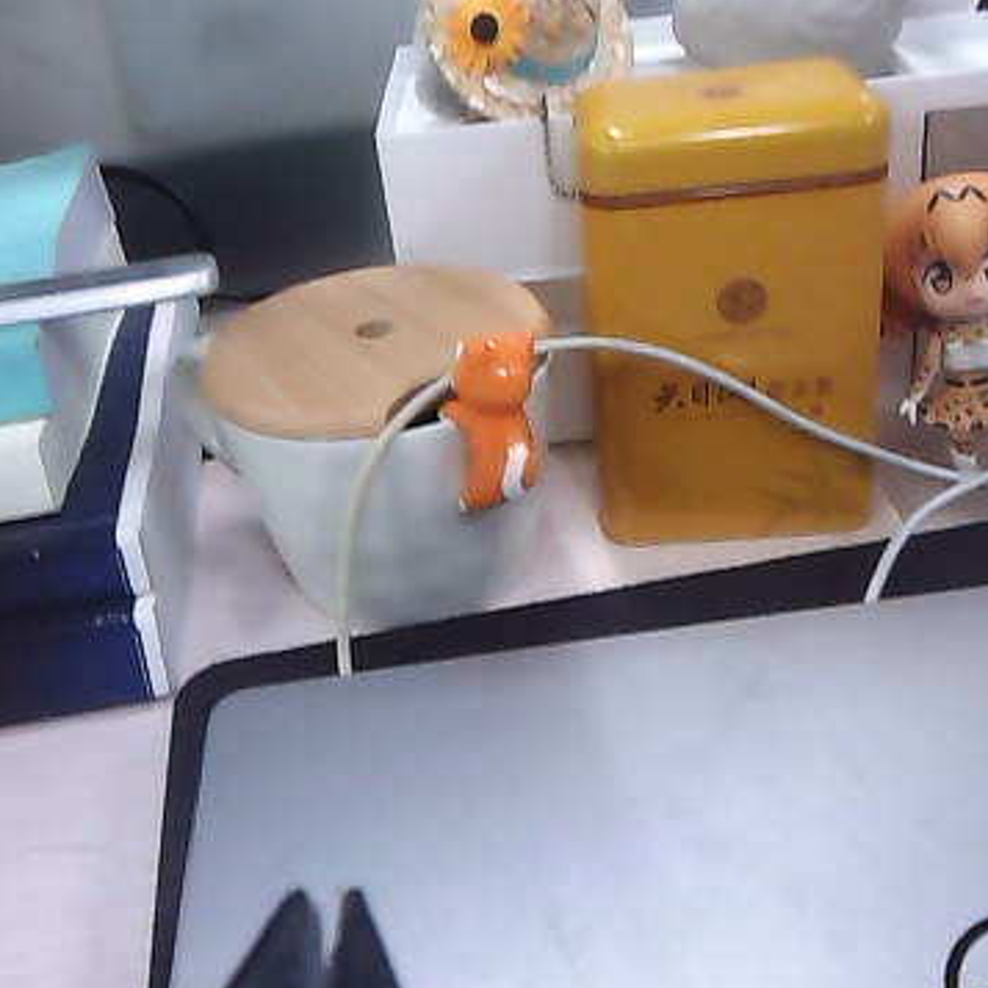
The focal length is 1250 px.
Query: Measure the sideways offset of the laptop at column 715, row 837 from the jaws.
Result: About 59 mm right, I think.
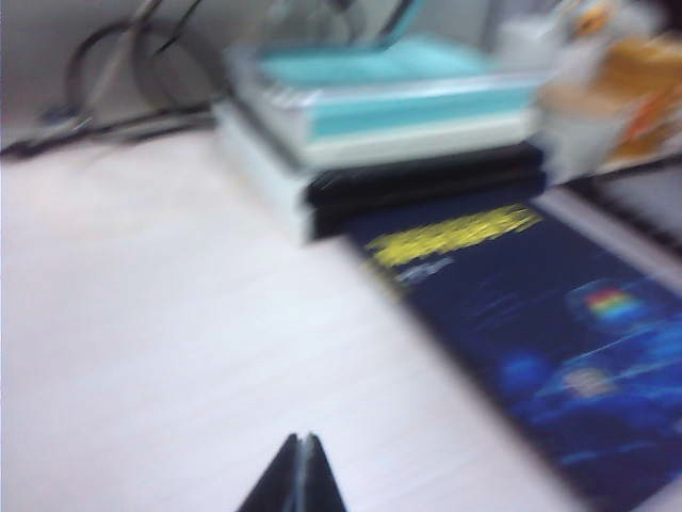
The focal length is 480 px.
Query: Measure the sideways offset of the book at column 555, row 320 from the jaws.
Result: About 140 mm right, I think.
